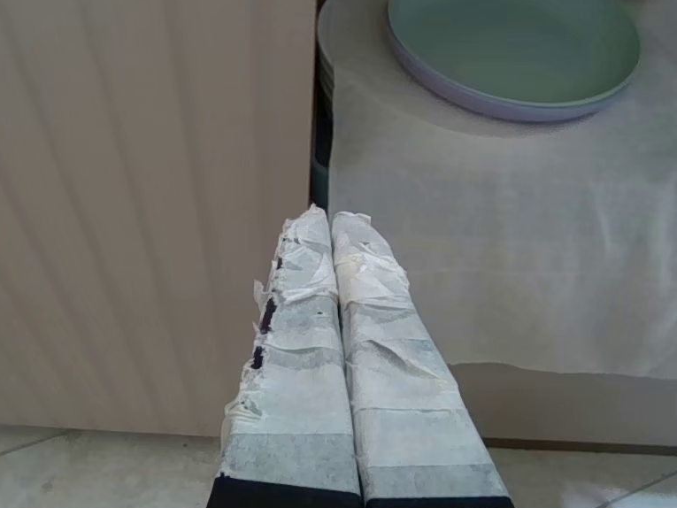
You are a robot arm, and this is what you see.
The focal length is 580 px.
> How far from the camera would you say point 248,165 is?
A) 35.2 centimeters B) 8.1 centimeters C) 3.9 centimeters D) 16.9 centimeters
A
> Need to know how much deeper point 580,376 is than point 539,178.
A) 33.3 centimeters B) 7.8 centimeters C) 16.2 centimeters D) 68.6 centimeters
C
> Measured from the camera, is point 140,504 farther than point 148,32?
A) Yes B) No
A
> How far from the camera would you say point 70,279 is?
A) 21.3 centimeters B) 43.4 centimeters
B
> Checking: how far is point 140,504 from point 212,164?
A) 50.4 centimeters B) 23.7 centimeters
A
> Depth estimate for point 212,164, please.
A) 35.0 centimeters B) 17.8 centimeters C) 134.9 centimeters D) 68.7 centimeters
A
